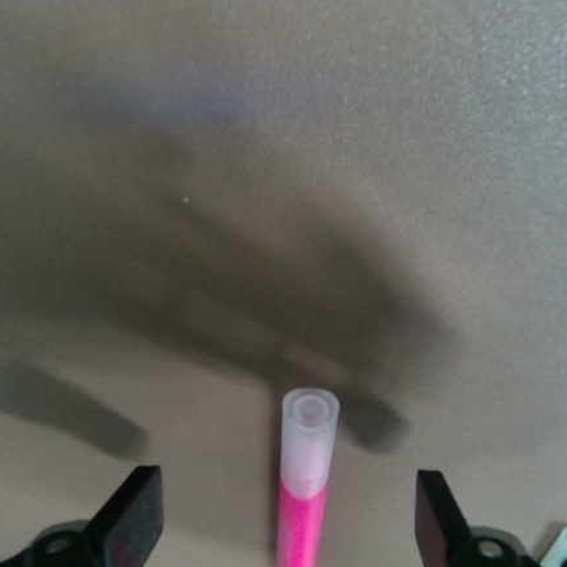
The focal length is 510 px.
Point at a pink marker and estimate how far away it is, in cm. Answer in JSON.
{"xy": [308, 408], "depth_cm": 13.7}
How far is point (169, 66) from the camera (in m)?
0.083
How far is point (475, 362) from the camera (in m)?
0.132
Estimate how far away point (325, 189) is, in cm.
9.9
